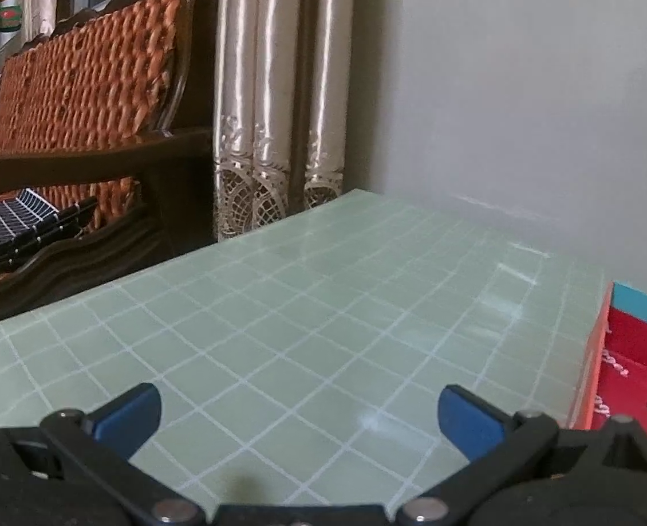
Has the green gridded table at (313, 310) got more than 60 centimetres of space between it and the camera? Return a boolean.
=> False
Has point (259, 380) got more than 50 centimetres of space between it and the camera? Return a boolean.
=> False
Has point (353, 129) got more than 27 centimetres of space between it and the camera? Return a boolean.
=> True
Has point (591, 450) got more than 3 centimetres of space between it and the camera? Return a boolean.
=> True
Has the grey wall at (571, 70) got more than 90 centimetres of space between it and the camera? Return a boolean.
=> False
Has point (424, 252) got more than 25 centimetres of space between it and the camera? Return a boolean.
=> True
